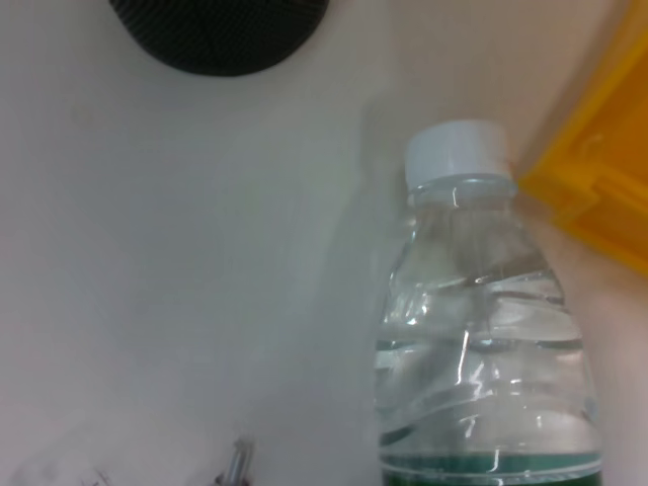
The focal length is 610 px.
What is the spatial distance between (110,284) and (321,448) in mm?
88

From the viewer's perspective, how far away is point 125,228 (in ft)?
0.679

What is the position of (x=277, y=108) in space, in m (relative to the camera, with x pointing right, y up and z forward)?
(-0.018, 0.047, 0.213)

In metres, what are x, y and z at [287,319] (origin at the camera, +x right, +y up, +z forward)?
(-0.015, -0.025, 0.204)

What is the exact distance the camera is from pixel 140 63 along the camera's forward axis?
0.703ft

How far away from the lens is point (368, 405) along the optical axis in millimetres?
202

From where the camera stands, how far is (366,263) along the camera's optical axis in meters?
0.207

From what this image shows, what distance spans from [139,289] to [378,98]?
0.104 metres

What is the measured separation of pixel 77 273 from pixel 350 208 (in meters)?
0.094

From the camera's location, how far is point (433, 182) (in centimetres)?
18.5

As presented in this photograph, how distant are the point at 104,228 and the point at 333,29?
0.105m

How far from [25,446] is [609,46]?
0.783 ft

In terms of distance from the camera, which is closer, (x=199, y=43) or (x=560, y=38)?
(x=199, y=43)

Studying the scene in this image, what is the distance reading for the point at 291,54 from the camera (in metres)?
0.211

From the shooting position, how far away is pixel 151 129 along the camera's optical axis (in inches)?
8.32

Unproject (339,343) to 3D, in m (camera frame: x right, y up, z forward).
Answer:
(0.003, -0.033, 0.204)

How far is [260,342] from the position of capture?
8.00 inches

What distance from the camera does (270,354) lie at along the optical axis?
20.3cm

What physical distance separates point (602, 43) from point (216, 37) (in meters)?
0.136
